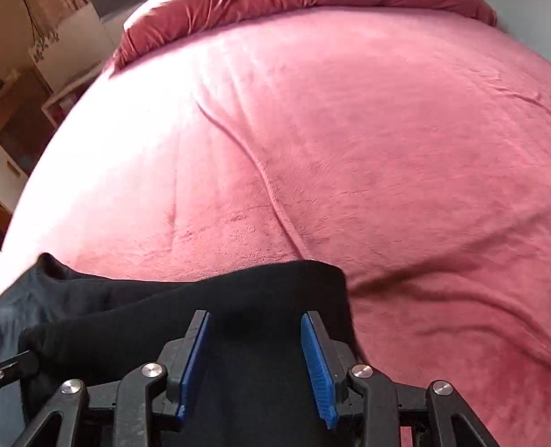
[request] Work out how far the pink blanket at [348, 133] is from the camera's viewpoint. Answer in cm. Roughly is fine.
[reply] 23 cm, roughly.
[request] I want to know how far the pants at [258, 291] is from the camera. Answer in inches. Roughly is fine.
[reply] 5 in.
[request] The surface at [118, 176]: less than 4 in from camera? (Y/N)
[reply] N
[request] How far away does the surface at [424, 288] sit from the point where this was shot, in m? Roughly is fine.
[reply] 0.15 m.
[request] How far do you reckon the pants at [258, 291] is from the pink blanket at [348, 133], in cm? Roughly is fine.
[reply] approx 17 cm
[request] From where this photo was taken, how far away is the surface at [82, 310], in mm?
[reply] Depth: 167 mm.
